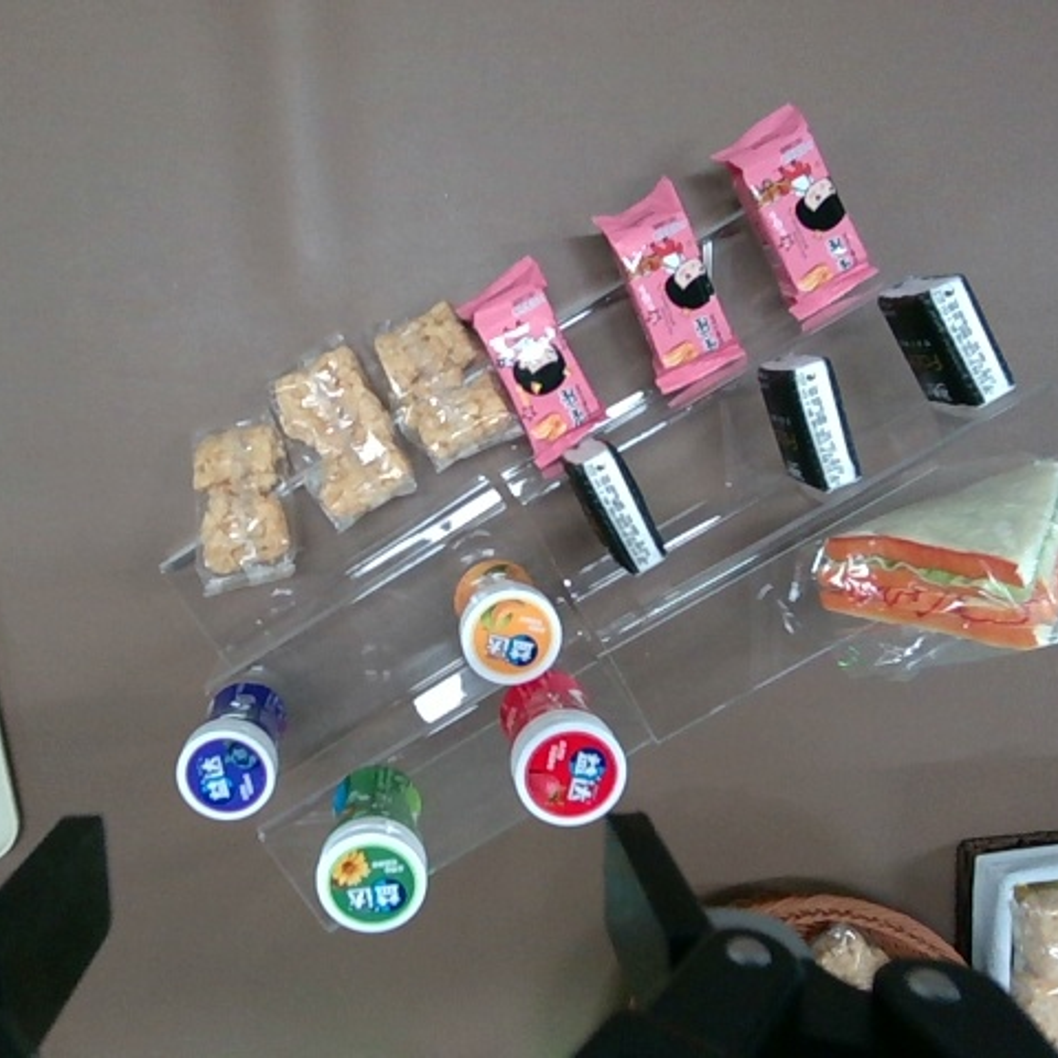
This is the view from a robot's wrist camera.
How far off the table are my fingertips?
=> The drop is 0.470 m.
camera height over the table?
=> The camera is at 0.614 m.
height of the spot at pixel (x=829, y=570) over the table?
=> Its height is 0.160 m.
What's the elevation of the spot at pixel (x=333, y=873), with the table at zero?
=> It's 0.228 m up.
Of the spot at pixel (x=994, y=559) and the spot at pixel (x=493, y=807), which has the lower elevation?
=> The spot at pixel (x=493, y=807) is lower.
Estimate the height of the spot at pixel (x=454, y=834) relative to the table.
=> It's 0.028 m up.
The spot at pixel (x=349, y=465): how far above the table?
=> Its height is 0.044 m.
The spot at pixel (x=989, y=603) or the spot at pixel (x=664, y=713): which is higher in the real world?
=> It's the spot at pixel (x=989, y=603).
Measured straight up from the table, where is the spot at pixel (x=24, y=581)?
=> It's 0.000 m up.
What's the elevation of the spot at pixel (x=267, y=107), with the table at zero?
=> Its height is 0.000 m.
